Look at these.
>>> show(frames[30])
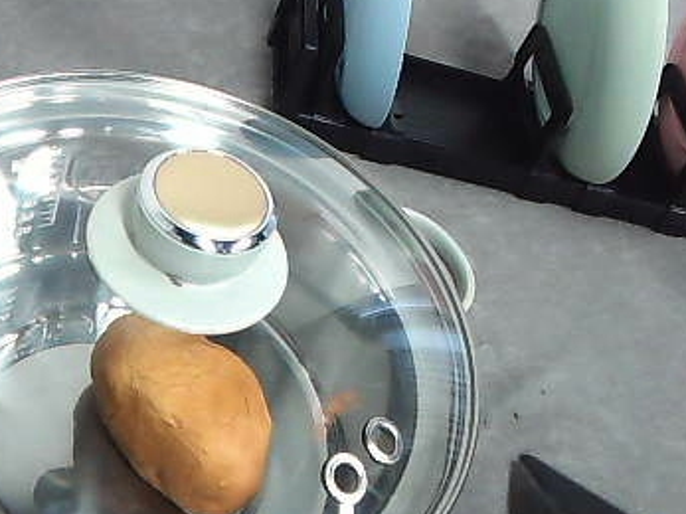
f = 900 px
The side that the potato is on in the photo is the left.
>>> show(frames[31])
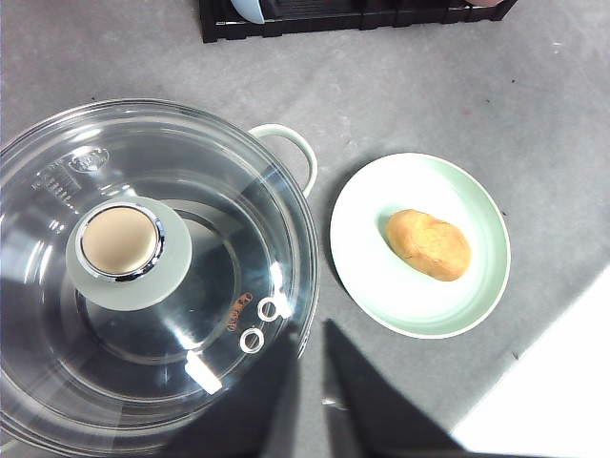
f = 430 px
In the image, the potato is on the right.
